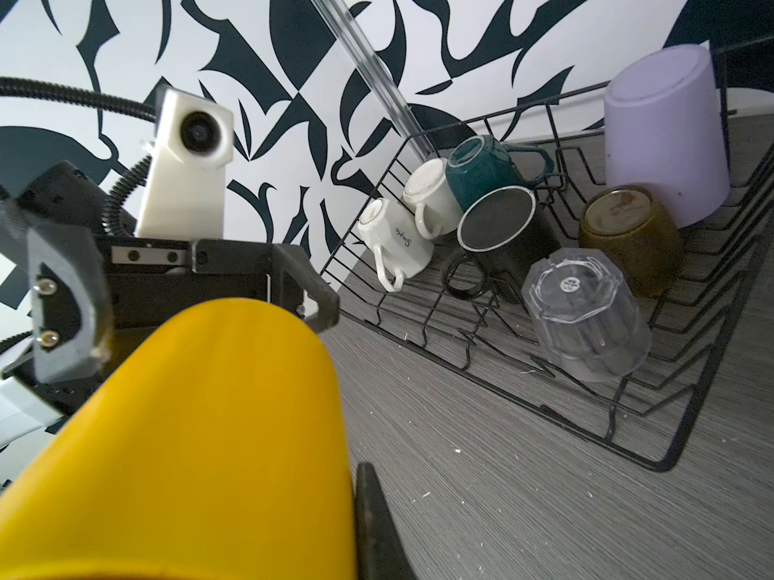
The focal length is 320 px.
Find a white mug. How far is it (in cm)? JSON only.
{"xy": [402, 250], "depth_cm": 48.4}
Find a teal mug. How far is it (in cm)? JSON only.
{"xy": [480, 167], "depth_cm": 37.7}
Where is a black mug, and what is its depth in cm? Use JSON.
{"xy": [505, 236], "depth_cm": 30.8}
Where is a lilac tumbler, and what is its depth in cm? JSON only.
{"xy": [663, 134], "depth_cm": 25.3}
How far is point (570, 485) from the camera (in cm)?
28.1
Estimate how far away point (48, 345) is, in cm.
14.3
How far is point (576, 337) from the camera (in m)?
0.250
